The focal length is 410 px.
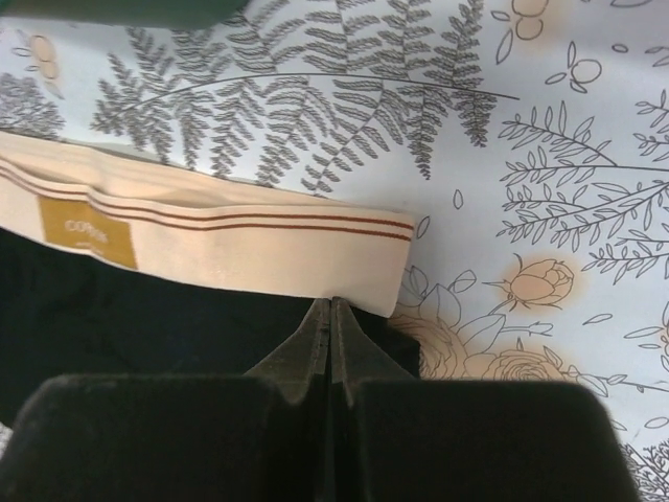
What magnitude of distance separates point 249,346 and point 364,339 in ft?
0.29

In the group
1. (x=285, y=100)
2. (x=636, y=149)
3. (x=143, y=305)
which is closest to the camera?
(x=636, y=149)

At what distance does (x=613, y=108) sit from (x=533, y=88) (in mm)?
22

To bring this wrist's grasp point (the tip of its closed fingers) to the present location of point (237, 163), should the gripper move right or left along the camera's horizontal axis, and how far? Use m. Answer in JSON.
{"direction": "left", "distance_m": 0.036}

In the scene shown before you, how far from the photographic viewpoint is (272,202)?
155 millimetres

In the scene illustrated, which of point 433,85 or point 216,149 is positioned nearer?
point 433,85

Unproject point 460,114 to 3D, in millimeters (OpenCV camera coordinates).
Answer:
(38, -43, 125)

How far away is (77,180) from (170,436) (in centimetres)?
18.4

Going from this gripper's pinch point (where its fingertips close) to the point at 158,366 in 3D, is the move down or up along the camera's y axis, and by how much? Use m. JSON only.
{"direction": "down", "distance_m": 0.036}

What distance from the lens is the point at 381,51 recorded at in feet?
0.41

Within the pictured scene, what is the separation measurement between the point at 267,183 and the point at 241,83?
3.6cm

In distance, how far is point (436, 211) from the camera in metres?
0.14

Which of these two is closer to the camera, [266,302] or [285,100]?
[285,100]

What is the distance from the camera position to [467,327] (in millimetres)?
150

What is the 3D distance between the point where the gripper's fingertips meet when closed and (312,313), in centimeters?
2.5

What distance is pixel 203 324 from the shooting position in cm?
18.3

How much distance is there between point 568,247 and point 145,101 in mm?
161

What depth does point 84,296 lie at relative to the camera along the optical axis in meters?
0.21

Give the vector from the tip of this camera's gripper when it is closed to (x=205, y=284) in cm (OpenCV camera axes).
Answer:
(-5.3, -0.7, 2.2)

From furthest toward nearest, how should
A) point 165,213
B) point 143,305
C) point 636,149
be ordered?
point 143,305
point 165,213
point 636,149

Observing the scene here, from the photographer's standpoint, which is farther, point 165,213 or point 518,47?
point 165,213

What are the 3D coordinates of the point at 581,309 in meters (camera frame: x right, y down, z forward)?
(0.082, 0.018, 0.135)

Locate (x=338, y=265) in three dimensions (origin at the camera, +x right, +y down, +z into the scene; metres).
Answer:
(0.001, 0.003, 0.151)

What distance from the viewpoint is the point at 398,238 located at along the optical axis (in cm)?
14.2

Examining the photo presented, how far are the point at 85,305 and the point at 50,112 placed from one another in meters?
0.09

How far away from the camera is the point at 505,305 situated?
0.14 meters

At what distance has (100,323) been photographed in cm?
20.8
